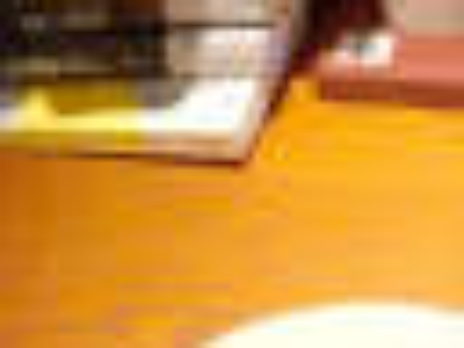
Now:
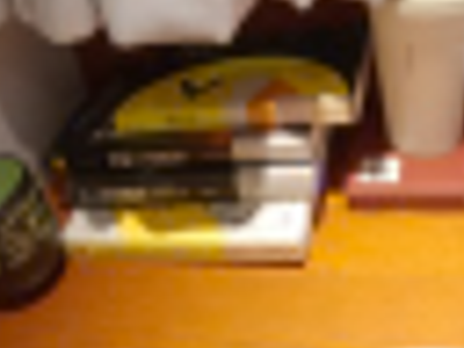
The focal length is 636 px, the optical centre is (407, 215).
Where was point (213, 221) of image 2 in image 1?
[135, 103]
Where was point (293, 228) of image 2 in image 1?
[233, 114]
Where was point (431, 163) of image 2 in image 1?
[436, 45]
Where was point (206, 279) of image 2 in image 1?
[116, 179]
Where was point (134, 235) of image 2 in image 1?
[39, 119]
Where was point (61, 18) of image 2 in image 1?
out of view
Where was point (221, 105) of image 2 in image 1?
out of view
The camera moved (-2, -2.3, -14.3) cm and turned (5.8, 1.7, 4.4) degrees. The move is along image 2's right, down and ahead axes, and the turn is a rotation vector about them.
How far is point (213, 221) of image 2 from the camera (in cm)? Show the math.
Same point in image 1: (135, 103)
Lens distortion: too large to triangulate
Depth ≈ 48.3 cm
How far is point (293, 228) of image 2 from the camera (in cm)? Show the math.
Same point in image 1: (233, 114)
Lens distortion: too large to triangulate
Depth ≈ 47.6 cm
